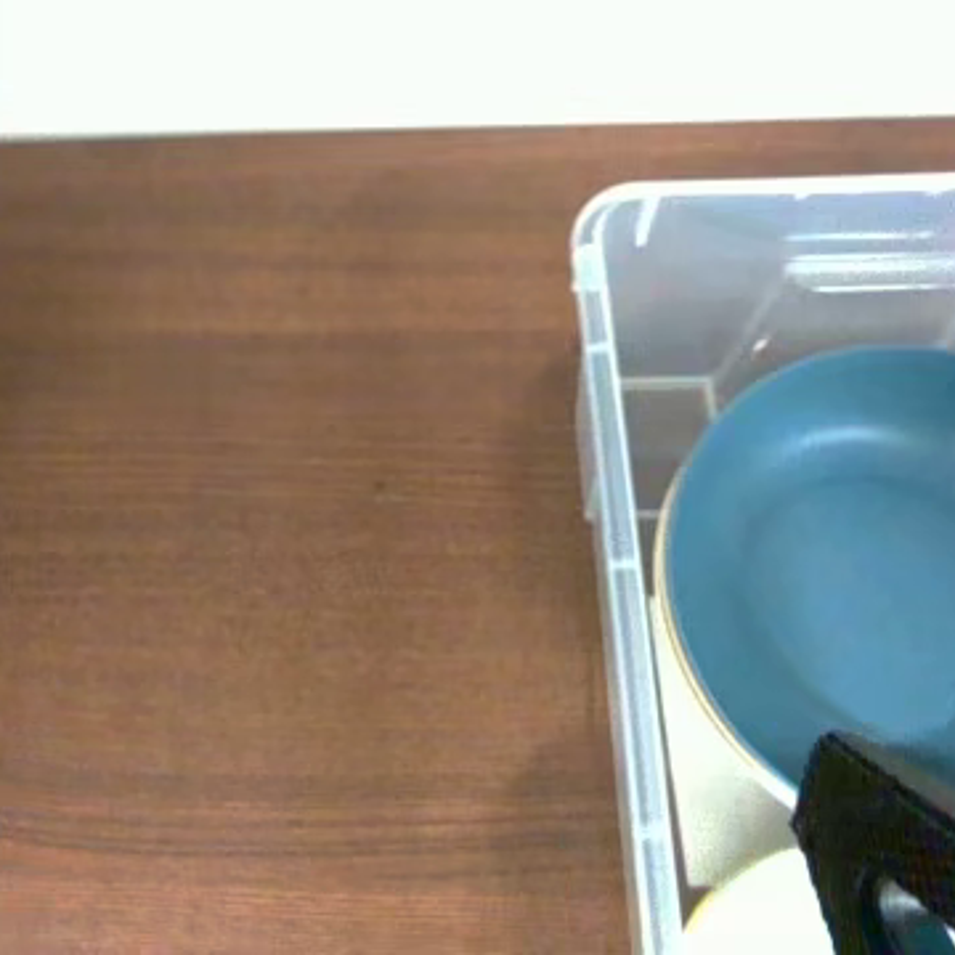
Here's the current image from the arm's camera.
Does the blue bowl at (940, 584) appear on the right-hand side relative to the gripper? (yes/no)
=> Yes
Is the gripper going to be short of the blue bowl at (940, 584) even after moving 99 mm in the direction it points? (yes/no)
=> Yes
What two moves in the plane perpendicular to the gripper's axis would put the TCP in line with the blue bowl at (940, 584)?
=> Right: 238 mm, then down: 134 mm
